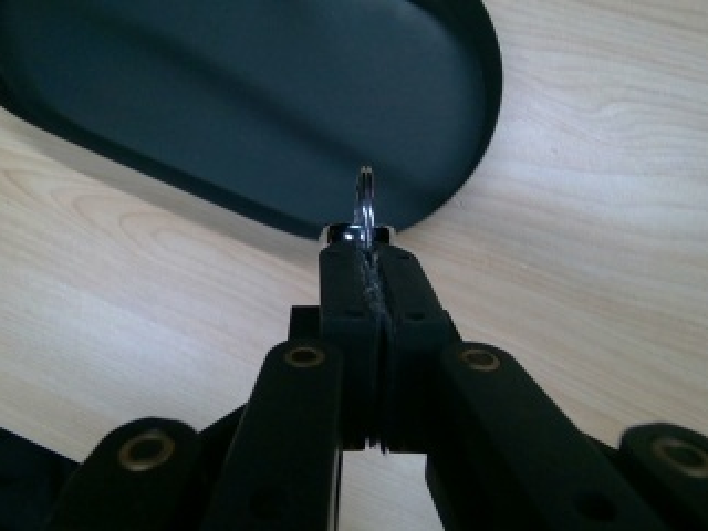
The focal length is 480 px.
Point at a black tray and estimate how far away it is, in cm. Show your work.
Position in the image: (244, 96)
Edge pixels: (23, 118), (494, 118)
Span in pixels = 494 − 23 = 471 px
Actual span ≈ 25.5 cm
Depth = focal length × actual span / span in pixels = 480 × 25.5 / 471 = 26.0 cm
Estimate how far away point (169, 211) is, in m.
0.270
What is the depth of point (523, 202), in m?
0.253
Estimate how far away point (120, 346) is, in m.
0.272
